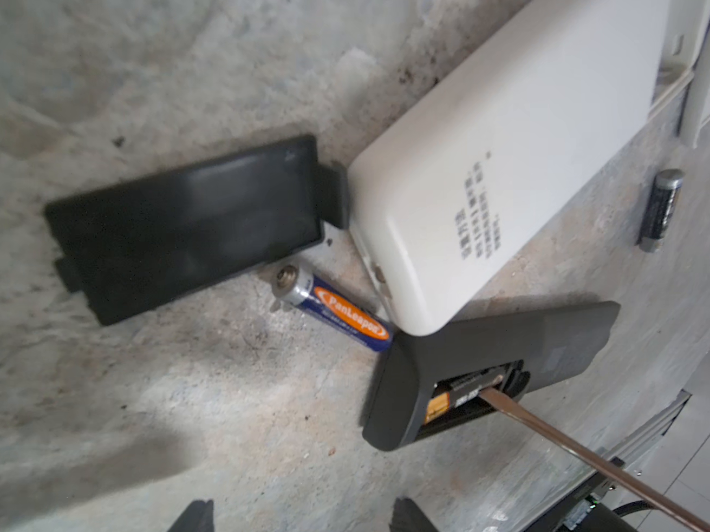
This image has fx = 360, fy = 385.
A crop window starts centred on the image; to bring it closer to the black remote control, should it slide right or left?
right
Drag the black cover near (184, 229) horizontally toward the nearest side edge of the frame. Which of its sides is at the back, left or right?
right
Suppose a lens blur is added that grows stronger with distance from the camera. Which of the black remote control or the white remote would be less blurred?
the white remote
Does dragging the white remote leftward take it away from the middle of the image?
no
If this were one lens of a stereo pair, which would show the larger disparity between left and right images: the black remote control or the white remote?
the white remote
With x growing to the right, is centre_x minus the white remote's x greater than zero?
no
